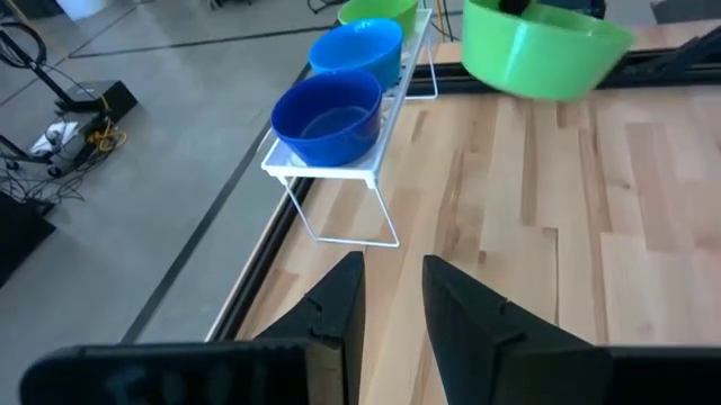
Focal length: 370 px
- the bright green mini bowl located at (542, 55) axial distance ahead of gripper: 15.8 centimetres
- axial distance tip to the white rack located at (284, 164): 29.2 centimetres
- the blue bowl located at (327, 111) L/R of the fingertips: left
- the bright green mini bowl located at (542, 55) lateral displacement from the fingertips: 10.5 centimetres right
- EE-frame vertical error the blue bowl located at (327, 111): 1.3 centimetres up
- the white rack located at (284, 164) L-R distance from jaws: 9.7 centimetres left
